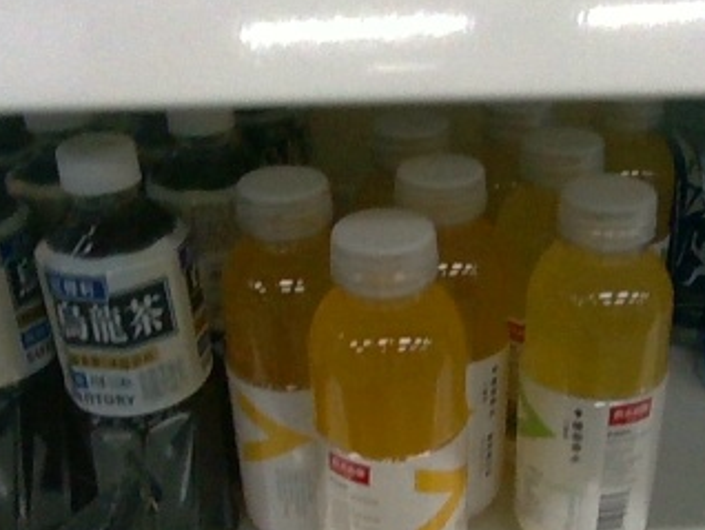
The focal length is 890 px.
If you measured straight from the yellow juice bottles seen at column 393, row 415 to point column 497, row 502 with a ruler, what would you get?
(A) 15 centimeters (B) 7 centimeters (C) 4 centimeters
(A) 15 centimeters
What's the depth of the yellow juice bottles seen at column 393, row 415 in this frame?
(A) 34 centimeters (B) 55 centimeters
(A) 34 centimeters
Answer this for the image: point column 293, row 69 closer to the camera than point column 156, row 209?
(A) No (B) Yes
(B) Yes
Where along the depth axis is point column 244, row 125, counting from the camera?
(A) 139 centimeters (B) 44 centimeters (C) 94 centimeters (D) 64 centimeters
(B) 44 centimeters
